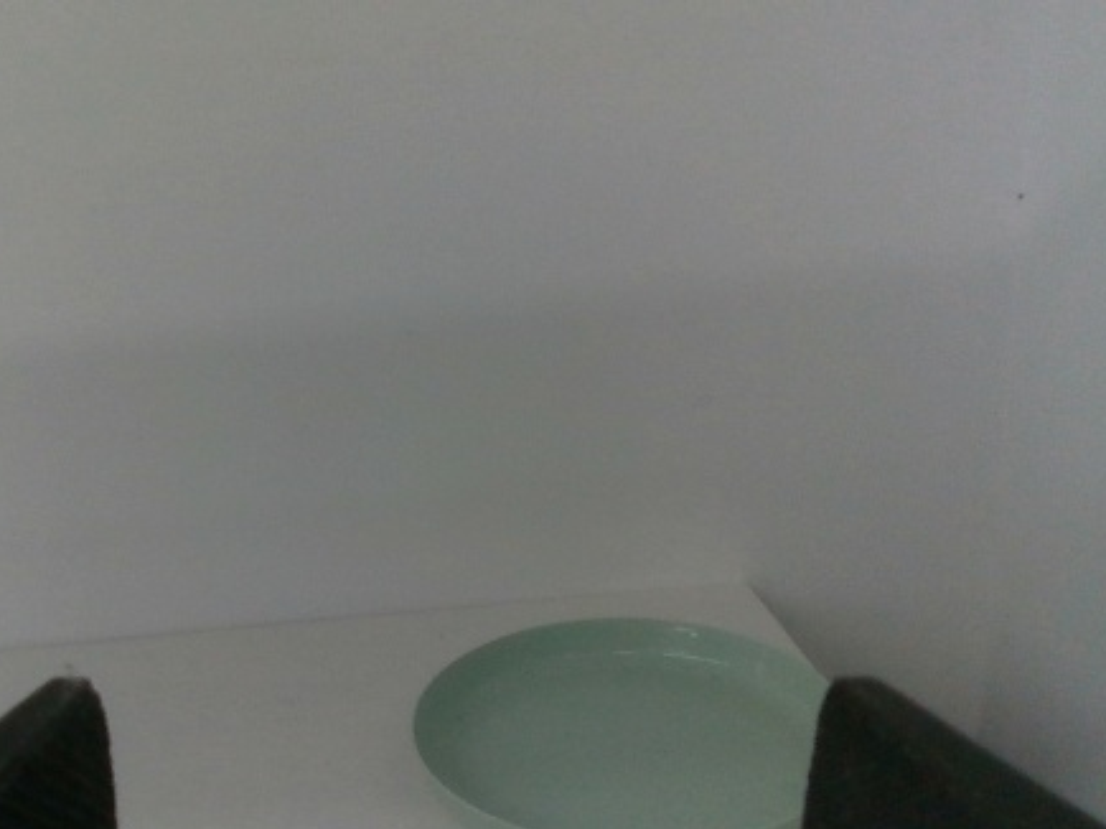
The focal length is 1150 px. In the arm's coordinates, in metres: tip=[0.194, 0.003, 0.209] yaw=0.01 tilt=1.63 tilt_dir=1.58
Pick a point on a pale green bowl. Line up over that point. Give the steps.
Pale green bowl: pixel (629, 746)
Spot straight below the gripper: below the image
Offset right in the image ≈ 0.086 m
Offset up in the image ≈ 0.351 m
Image right, in the arm's axes = (cos(yaw), sin(yaw)) = (cos(0.01), sin(0.01)) = (1.000, 0.010)
Image up, in the arm's axes = (-sin(yaw), cos(yaw)) = (-0.010, 1.000)
Move = offset right · image right + offset up · image up = 0.086 · (1.000, 0.010) + 0.351 · (-0.010, 1.000) = (0.082, 0.352) m
Goal = tip + move = (0.194, 0.003) + (0.082, 0.352) = (0.276, 0.355) m
Length of the move = √(0.082² + 0.352²) = 0.361 m
Lined up to begin with (within 0.02 m)? 0.361 ≥ 0.02, so no
